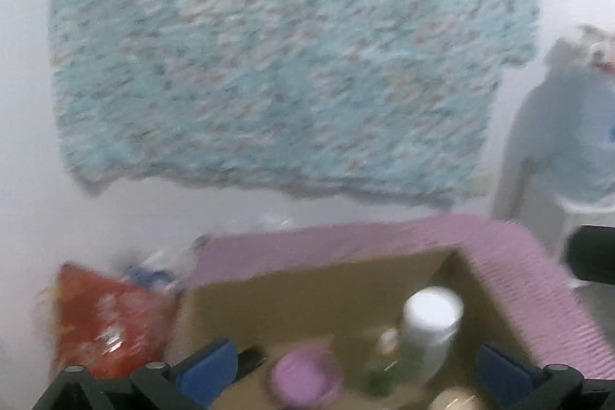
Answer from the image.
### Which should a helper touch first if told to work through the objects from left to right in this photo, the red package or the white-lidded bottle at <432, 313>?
the red package

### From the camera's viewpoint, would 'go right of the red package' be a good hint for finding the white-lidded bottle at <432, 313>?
yes

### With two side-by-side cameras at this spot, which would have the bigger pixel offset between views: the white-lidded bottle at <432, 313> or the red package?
the white-lidded bottle

